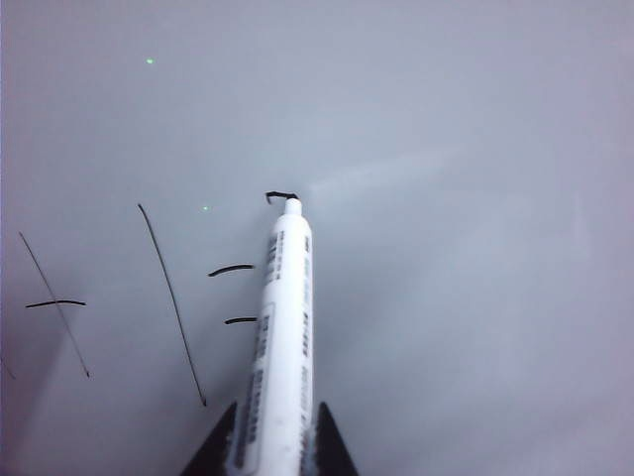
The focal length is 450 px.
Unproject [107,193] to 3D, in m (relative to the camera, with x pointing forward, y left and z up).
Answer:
(0.214, 0.102, 0.020)

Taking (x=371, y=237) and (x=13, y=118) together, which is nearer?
(x=371, y=237)

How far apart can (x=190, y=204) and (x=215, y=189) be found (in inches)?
0.65

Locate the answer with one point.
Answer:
(279,196)

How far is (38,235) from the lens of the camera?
0.826ft

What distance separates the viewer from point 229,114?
169 millimetres

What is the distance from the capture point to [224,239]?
0.198 metres

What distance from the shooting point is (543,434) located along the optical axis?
0.181 metres

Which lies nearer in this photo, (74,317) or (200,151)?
(200,151)

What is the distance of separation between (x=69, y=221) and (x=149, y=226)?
0.054m

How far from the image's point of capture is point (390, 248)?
169 millimetres

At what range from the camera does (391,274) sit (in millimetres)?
173

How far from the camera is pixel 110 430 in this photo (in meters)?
0.322

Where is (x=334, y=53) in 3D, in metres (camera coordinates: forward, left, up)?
(0.145, -0.004, 0.059)

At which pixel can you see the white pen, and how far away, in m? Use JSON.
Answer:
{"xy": [282, 328], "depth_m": 0.107}

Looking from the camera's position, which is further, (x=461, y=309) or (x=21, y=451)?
(x=21, y=451)

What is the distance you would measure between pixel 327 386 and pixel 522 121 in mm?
145

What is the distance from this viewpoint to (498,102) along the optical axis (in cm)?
13.3
